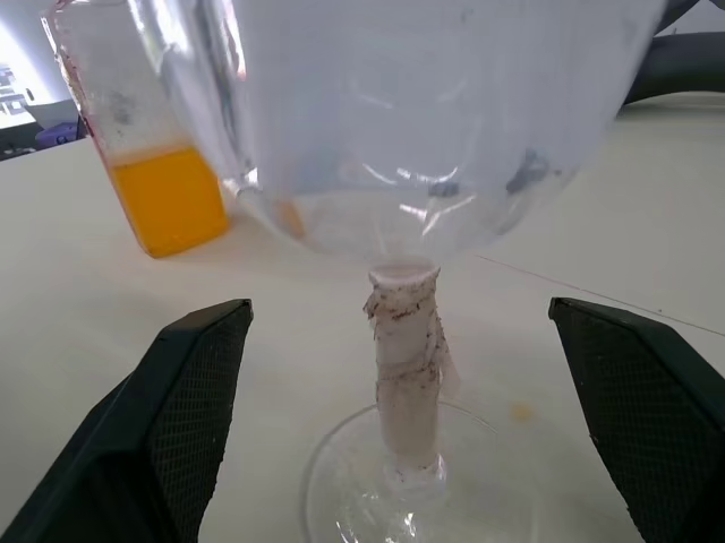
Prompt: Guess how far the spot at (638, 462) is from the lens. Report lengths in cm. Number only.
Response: 7.0

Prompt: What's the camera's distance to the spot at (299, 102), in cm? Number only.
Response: 6.4

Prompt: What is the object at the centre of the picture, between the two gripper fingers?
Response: The stem of a clear goblet.

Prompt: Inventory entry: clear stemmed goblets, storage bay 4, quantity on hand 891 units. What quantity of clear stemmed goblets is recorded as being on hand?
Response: 891 units.

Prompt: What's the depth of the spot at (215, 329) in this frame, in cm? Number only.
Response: 7.9

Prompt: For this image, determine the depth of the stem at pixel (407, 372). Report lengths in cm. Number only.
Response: 9.3

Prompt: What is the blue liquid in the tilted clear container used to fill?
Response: The liquid is orange, not blue.

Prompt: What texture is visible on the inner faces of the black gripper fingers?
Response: The inner faces have a fine, grid-like mesh texture.

